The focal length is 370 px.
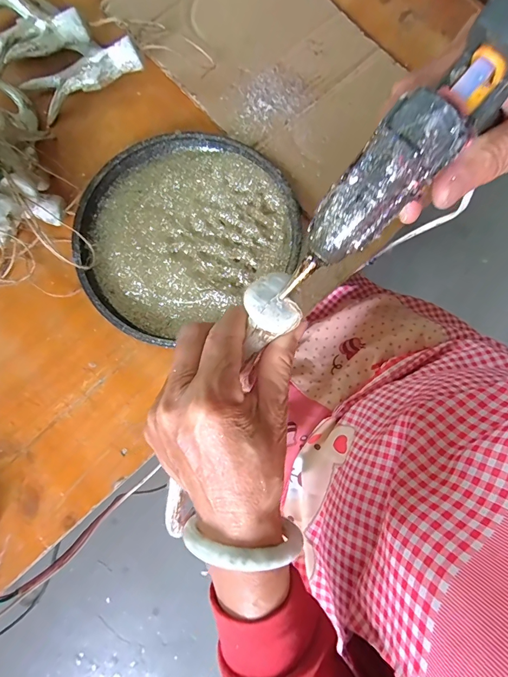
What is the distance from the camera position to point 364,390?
400 mm

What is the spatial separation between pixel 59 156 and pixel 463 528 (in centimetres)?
51.2

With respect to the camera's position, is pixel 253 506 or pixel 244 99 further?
pixel 244 99

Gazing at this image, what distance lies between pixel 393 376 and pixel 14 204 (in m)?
0.403

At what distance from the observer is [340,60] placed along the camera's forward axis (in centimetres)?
42.8

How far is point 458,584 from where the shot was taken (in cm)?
17.9

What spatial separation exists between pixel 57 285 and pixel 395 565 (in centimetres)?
38.5

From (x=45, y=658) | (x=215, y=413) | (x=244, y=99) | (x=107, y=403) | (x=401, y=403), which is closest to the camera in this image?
(x=215, y=413)

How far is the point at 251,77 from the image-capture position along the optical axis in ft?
1.400

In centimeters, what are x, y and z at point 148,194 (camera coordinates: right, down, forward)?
(-11.5, -15.7, 40.0)

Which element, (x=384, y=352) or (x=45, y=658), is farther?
(x=45, y=658)

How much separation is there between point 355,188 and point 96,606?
43.36 inches

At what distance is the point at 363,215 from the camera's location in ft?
0.490

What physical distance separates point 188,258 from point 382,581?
1.055 feet

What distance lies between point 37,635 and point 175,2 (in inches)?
48.59

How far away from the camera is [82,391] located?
373 mm

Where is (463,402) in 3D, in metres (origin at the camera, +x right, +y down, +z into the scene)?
(0.155, 0.047, 0.270)

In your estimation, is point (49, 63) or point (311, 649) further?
point (49, 63)

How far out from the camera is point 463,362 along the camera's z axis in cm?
39.9

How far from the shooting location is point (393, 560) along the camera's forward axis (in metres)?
0.217

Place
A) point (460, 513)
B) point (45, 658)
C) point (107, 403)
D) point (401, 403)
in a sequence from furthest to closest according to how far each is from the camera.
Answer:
point (45, 658) → point (107, 403) → point (401, 403) → point (460, 513)

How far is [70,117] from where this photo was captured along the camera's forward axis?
43.1 cm

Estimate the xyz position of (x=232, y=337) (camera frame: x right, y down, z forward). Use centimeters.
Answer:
(-1.2, -0.1, 20.0)
